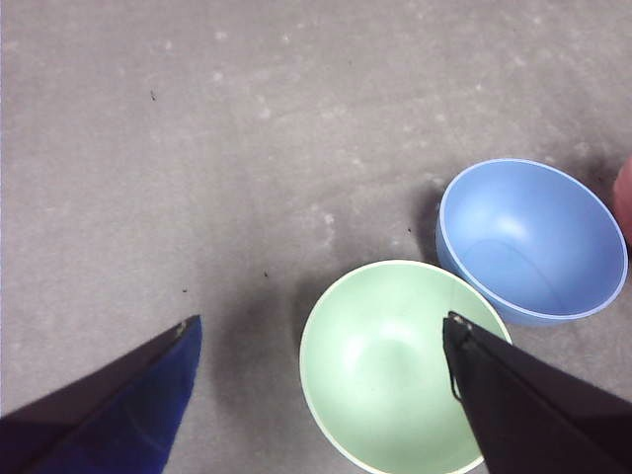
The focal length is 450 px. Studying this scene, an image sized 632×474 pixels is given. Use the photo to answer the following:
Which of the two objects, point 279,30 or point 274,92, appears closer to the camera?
point 274,92

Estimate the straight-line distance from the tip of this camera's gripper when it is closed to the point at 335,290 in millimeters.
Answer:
206

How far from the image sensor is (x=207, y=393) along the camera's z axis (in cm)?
36.8

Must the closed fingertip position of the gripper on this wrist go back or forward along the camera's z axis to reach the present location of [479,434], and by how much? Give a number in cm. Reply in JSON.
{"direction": "back", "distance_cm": 2.2}

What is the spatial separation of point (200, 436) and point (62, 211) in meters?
0.26

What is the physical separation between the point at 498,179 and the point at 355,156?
15.0 centimetres

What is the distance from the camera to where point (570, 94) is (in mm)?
536

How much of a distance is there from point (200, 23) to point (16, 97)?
23.7 centimetres

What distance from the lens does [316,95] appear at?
52.7 cm

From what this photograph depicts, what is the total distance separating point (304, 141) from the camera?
49.4 centimetres

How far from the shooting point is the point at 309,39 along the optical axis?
0.57 m

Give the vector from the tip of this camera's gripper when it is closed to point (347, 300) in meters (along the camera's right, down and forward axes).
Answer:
(0.019, 0.023, 0.221)

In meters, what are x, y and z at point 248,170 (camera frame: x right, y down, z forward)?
(-0.080, -0.071, 0.474)

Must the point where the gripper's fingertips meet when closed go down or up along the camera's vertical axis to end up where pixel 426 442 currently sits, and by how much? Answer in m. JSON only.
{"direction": "down", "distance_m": 0.117}

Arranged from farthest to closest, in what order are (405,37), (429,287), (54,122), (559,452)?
1. (405,37)
2. (54,122)
3. (429,287)
4. (559,452)

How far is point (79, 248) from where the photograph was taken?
427mm

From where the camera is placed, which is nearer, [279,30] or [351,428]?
[351,428]

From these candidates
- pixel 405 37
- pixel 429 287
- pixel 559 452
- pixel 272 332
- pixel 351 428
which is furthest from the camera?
pixel 405 37

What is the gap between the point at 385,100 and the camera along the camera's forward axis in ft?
1.72

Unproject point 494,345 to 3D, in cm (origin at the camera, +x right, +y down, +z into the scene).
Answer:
(4.0, 2.5, 10.7)

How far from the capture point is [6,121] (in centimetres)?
50.0

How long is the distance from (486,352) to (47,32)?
2.213 ft

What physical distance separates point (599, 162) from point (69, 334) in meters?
0.55

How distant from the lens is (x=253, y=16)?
592mm

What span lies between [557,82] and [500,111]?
0.09 meters

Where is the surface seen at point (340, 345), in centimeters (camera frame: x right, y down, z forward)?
(1.3, 8.7, 36.3)

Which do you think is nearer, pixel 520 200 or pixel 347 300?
pixel 347 300
